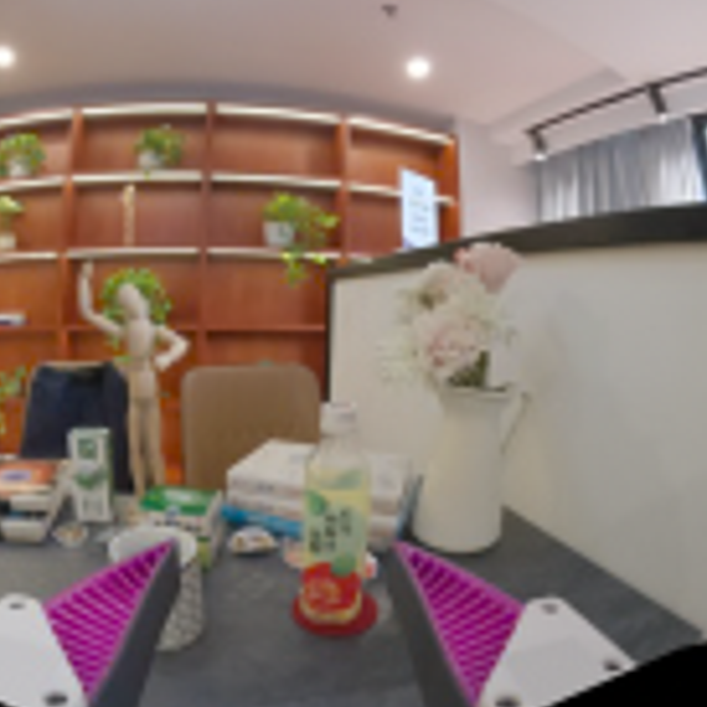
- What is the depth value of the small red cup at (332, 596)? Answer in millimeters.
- ~352 millimeters.
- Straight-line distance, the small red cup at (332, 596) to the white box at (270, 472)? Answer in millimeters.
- ~254 millimeters.
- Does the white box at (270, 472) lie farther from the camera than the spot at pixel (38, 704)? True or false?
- True.
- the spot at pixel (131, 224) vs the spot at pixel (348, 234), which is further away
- The spot at pixel (348, 234).
